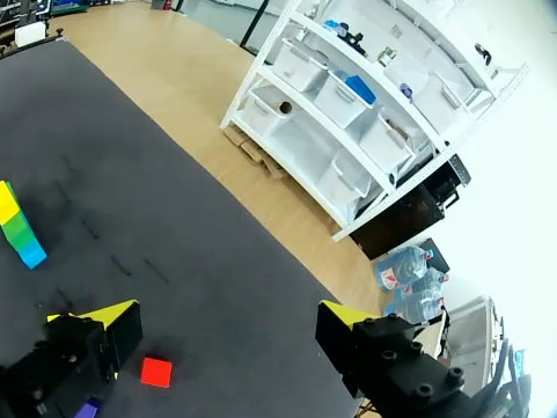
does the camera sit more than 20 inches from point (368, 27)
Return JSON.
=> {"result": true}
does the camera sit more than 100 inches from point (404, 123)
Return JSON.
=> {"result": false}
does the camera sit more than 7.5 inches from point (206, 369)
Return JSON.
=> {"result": true}
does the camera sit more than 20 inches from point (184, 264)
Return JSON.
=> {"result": false}
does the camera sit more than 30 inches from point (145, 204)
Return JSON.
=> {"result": false}
